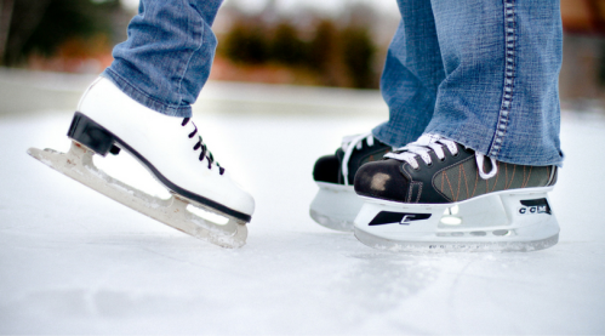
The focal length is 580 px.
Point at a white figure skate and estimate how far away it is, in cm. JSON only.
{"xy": [159, 158], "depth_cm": 76.3}
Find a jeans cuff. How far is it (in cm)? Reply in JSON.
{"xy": [146, 97], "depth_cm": 75.9}
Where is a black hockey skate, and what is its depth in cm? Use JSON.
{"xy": [455, 200], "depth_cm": 79.1}
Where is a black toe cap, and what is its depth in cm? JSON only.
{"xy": [382, 181], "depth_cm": 76.2}
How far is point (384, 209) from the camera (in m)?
0.763
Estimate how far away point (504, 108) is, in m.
0.789
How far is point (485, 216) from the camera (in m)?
0.884
